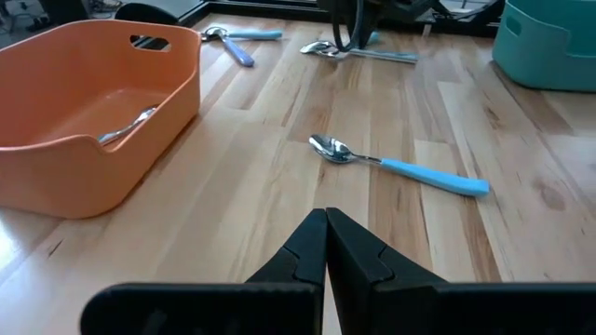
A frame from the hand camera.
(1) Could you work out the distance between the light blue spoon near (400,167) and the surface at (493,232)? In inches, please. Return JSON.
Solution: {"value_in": 3.3}
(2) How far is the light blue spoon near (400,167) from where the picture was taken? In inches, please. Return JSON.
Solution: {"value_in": 10.3}
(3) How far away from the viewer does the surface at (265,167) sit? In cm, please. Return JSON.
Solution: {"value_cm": 27.0}
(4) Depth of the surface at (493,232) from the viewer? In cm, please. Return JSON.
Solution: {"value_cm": 22.3}
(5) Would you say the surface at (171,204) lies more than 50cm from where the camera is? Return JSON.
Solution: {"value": false}
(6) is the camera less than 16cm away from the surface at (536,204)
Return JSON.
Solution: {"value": false}
